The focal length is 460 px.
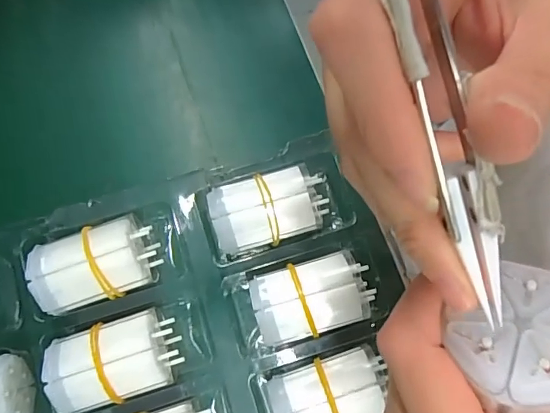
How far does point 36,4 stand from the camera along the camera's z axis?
31.4 cm

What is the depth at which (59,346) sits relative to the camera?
23.7 centimetres

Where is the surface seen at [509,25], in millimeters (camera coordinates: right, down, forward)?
(60, -46, 118)

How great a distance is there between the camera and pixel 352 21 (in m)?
0.094

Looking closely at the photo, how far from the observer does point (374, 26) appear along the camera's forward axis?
94 millimetres

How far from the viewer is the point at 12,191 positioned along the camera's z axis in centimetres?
28.7

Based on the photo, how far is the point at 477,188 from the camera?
10.1 centimetres

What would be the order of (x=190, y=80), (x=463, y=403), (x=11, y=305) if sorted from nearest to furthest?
(x=463, y=403) → (x=11, y=305) → (x=190, y=80)

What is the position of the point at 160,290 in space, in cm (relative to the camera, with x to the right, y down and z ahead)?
(-6.8, 5.0, 27.2)

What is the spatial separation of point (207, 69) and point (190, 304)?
15.7cm

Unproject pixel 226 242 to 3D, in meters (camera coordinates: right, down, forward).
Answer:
(-0.027, 0.020, 0.254)

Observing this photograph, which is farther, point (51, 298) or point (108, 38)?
point (108, 38)

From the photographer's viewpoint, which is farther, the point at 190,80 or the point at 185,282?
the point at 190,80

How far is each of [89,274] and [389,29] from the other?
7.90 inches

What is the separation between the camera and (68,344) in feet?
0.778

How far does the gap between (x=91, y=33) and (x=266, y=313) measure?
0.224 meters

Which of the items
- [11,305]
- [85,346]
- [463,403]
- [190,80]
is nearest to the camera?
[463,403]

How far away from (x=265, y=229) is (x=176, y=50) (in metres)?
0.143

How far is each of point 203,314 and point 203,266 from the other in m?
0.028

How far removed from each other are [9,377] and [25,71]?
19.7 cm

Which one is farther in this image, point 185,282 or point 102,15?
point 102,15

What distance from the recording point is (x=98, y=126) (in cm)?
30.3

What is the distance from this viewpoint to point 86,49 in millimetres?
310
